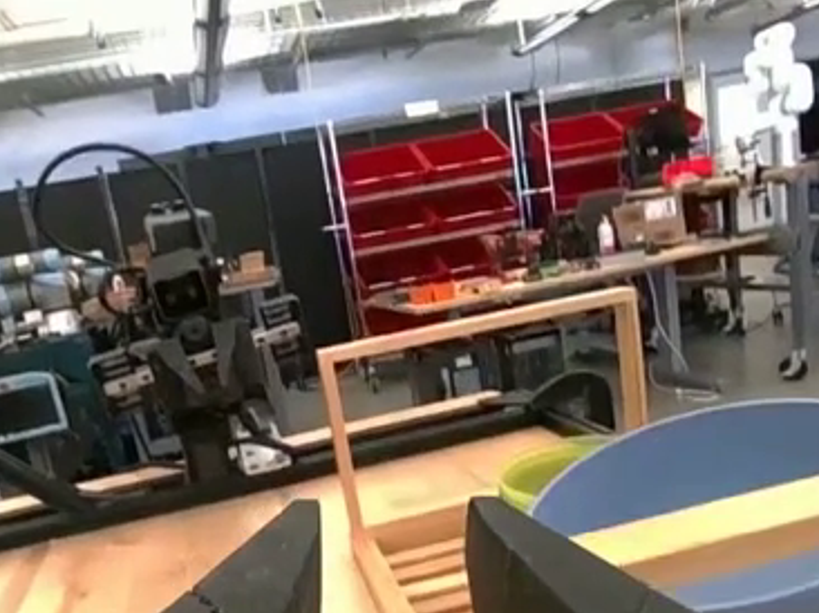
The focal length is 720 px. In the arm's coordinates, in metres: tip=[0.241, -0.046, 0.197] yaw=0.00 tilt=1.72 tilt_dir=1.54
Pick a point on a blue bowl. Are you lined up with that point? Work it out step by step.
Blue bowl: at (717, 453)
Going straight down, the gripper lands: below the picture
Gap right in the picture ≈ 0.159 m
Gap up in the picture ≈ 0.218 m
Picture right, in the arm's axes = (cos(yaw), sin(yaw)) = (cos(0.00), sin(0.00)) = (1.000, 0.000)
Picture up, in the arm's axes = (-sin(yaw), cos(yaw)) = (0.000, 1.000)
Move = gap right * picture right + gap up * picture up = 0.159 * (1.000, 0.000) + 0.218 * (0.000, 1.000) = (0.159, 0.218) m
New position = tip + move = (0.241, -0.046) + (0.159, 0.218) = (0.400, 0.172) m
Distance to move = sqrt(0.159^2 + 0.218^2) = 0.270 m
Lined up (within 0.02 m)? 0.270 >= 0.02, so no
